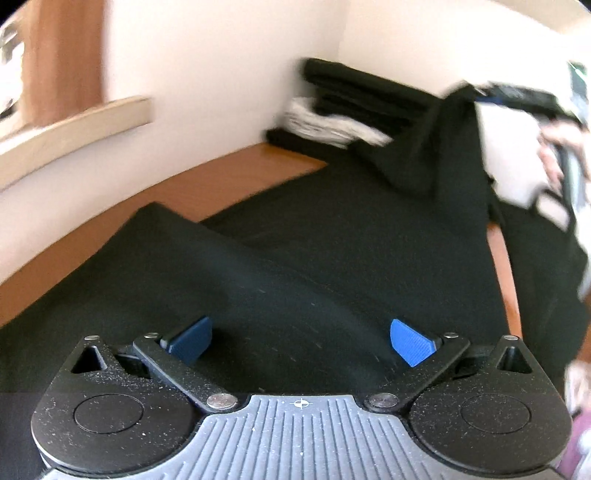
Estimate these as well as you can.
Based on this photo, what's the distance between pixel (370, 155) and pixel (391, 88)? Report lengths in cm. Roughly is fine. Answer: Looks like 13 cm.
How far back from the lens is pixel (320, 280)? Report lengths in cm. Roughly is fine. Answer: It's 19 cm away.
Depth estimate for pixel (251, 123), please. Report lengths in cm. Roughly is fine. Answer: That's 40 cm.
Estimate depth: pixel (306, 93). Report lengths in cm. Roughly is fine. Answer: Maybe 48 cm.
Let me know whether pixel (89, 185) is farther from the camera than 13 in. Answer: No.
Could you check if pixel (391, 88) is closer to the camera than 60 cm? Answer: Yes.
